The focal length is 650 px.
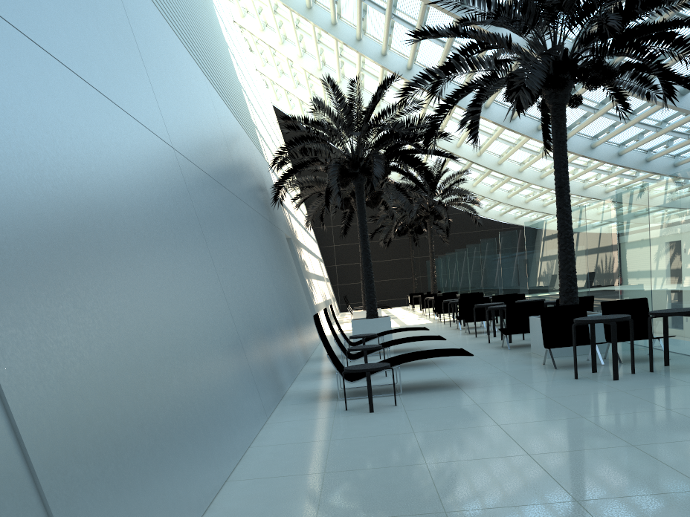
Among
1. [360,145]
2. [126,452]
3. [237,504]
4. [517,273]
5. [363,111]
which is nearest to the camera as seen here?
[126,452]

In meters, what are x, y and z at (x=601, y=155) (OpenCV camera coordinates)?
(8.61, -3.38, 22.85)

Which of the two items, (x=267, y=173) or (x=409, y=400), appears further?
(x=267, y=173)

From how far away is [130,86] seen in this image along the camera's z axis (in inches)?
263

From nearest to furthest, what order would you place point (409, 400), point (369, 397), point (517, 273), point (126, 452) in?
point (126, 452)
point (369, 397)
point (409, 400)
point (517, 273)

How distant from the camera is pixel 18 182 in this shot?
345cm

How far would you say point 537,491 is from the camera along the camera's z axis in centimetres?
410

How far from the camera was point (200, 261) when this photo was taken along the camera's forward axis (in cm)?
697

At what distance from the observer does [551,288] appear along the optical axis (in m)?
16.0

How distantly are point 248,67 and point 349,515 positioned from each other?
27.2m

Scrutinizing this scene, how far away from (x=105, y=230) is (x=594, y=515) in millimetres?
3595

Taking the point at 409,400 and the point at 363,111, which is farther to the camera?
the point at 363,111

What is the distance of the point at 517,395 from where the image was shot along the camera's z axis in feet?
24.8

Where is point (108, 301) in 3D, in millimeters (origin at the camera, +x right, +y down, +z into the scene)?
(-1464, 268, 4018)

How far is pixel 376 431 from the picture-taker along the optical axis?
20.8 feet

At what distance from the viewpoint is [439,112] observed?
12.3m

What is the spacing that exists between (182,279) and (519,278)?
1470 centimetres

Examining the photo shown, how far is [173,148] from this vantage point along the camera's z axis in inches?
303

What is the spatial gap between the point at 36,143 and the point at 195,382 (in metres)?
2.16

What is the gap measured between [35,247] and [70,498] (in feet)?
4.32

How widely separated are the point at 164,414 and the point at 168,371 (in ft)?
1.55

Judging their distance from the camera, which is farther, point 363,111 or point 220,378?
point 363,111

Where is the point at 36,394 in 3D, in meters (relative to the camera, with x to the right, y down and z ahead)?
(-1.36, 0.59, 2.79)
